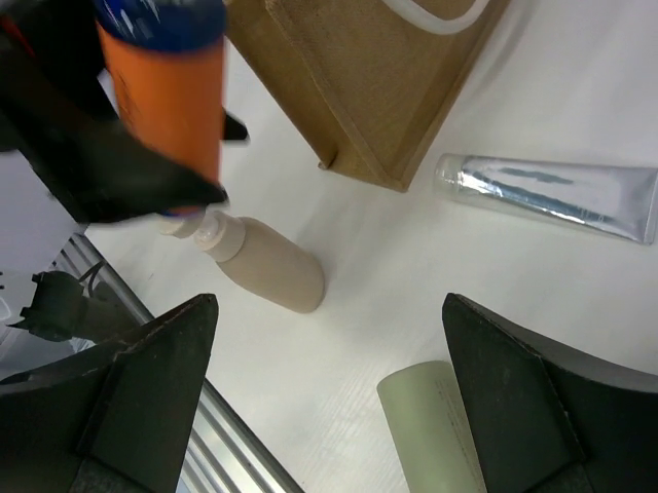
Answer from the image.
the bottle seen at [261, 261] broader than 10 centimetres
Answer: No.
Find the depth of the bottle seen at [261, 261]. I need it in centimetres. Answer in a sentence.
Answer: From where the picture was taken, the bottle seen at [261, 261] is about 39.8 centimetres away.
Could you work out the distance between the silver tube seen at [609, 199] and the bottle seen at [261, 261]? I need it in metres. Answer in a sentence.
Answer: The silver tube seen at [609, 199] and the bottle seen at [261, 261] sit about 0.328 metres from each other.
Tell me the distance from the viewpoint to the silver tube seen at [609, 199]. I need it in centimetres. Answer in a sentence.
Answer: The distance between the lens and the silver tube seen at [609, 199] is 36.2 centimetres.
